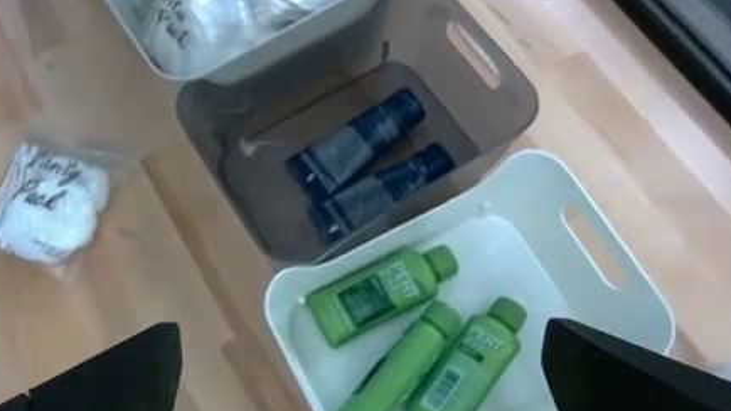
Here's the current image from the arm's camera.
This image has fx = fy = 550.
* **up-down alignment to the grey tray @ column 359, row 118, tool frame:** up by 1 cm
* **tool tip to the grey tray @ column 359, row 118 along axis:** 31 cm
